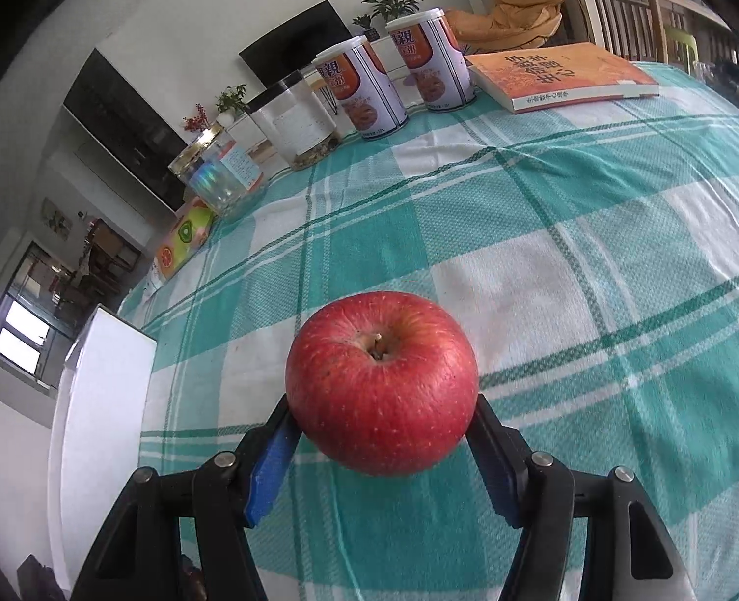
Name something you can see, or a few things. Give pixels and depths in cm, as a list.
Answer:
- apple [380,382]: 8.2 cm
- desk [573,277]: 13.1 cm

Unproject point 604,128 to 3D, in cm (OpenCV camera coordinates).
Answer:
(19.8, -15.4, 16.9)

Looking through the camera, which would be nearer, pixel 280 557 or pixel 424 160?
pixel 280 557

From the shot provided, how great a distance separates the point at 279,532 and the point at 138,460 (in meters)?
0.243

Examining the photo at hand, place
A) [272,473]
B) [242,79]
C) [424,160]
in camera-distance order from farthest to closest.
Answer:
[242,79] → [424,160] → [272,473]

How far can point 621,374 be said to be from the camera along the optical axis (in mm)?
97

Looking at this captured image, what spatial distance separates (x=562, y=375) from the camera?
0.369ft

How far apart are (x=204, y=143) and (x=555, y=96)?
0.393 meters

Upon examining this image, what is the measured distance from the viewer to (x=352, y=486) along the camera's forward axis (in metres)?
0.130

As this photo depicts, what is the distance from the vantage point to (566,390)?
108mm

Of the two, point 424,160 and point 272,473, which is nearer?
point 272,473

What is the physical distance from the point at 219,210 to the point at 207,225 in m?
0.029

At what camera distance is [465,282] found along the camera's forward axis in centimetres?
16.2

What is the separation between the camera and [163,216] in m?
3.342

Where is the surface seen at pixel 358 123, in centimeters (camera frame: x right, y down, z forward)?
(-1.5, -20.2, 30.2)

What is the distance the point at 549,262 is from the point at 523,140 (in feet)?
0.435

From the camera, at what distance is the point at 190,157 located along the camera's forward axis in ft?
1.004

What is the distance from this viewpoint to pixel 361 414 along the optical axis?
0.264 ft
